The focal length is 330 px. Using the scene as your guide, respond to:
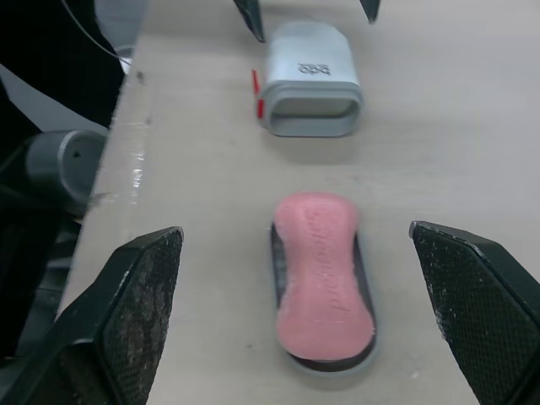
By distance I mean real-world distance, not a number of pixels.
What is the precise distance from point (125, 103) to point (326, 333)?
21.5cm

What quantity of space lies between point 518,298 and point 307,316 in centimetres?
10.8

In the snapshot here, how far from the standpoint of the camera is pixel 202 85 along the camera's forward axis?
0.863ft

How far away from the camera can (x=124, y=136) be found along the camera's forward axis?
233 mm

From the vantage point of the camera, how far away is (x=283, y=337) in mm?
159

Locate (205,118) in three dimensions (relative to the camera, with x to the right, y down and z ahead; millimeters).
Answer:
(-50, -64, 246)

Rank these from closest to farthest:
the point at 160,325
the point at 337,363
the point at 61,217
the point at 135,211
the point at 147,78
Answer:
the point at 160,325 < the point at 337,363 < the point at 135,211 < the point at 147,78 < the point at 61,217

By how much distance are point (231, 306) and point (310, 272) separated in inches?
1.98

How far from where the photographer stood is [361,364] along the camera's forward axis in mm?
171

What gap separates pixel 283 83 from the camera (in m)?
0.210

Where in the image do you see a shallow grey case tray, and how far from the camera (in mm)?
(325, 371), 163 mm

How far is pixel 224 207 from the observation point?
0.695 feet

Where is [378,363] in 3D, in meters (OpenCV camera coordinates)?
(0.057, 0.085, 0.173)

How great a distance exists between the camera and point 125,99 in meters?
0.250

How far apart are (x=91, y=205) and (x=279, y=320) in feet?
0.451

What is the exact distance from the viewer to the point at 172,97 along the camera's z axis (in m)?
0.254

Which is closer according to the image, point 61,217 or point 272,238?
point 272,238

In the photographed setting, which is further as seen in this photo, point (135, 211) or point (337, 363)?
point (135, 211)
